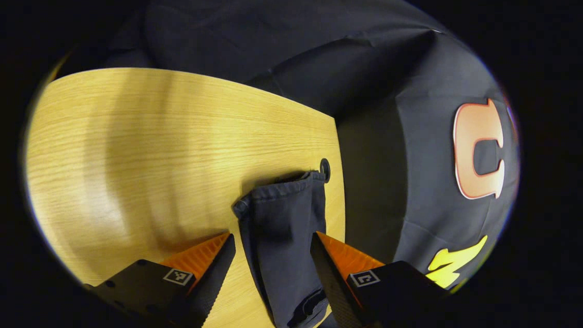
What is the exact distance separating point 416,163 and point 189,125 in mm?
425

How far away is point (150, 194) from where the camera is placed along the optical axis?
8.0 centimetres

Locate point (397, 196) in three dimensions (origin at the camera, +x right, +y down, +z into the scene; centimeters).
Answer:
(26.6, 8.9, 33.9)

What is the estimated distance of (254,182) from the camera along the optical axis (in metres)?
0.17

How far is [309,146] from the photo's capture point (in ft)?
0.95

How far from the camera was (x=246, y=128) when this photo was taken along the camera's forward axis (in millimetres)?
167

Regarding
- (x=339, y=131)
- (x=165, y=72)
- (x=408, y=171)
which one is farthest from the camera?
(x=339, y=131)

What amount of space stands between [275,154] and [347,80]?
34.9 cm

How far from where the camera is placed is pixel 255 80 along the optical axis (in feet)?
1.51

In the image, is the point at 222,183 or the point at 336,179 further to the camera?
the point at 336,179

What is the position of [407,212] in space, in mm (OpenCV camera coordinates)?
(297, 134, 323)

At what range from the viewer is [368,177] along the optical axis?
396 mm

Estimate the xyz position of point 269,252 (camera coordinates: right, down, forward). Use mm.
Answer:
(-22, 103, 145)

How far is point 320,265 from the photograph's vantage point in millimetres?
107

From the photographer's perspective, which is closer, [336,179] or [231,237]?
[231,237]

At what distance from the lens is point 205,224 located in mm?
114

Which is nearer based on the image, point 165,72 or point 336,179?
point 165,72

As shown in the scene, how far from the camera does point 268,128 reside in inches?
7.81

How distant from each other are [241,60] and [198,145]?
1.394ft

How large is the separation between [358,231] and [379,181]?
0.592 feet

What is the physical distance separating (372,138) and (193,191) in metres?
0.40

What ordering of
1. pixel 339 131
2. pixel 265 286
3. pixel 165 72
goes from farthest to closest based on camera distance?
pixel 339 131, pixel 265 286, pixel 165 72
